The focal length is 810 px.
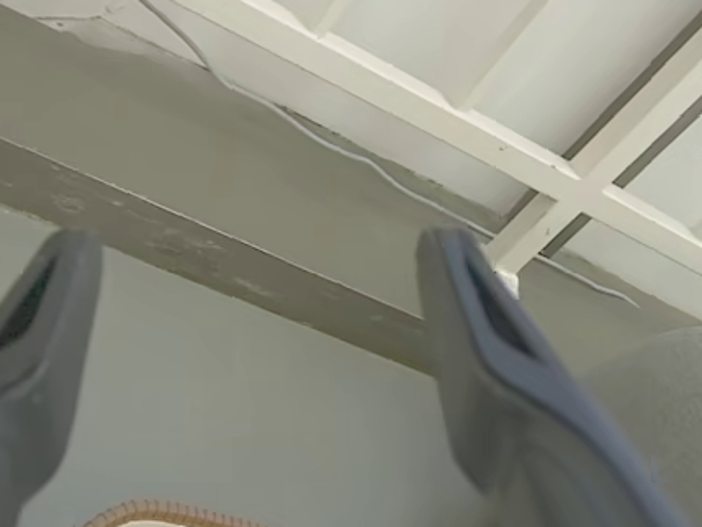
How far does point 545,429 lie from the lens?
0.261ft

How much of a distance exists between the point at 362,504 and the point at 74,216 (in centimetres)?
39.7

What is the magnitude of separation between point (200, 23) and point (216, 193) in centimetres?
27.5

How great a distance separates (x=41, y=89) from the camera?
0.795 meters

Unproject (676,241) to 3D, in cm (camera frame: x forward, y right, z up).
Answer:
(107.5, 40.9, 3.2)

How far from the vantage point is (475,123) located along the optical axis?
36.08 inches

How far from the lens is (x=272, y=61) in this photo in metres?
1.047

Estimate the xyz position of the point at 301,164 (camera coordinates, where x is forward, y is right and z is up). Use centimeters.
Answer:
(101.0, -6.3, 12.9)

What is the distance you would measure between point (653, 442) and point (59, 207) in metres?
0.572

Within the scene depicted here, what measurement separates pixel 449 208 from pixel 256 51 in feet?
1.165

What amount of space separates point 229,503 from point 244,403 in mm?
112

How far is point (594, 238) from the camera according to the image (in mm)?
1299

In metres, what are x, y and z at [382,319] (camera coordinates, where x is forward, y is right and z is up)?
(0.921, 0.033, -0.061)

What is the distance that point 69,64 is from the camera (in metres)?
0.857

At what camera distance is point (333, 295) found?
0.887 m

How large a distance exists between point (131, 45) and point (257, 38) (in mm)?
255

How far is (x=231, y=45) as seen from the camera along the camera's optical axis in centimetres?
102.2

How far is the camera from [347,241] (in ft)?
3.104
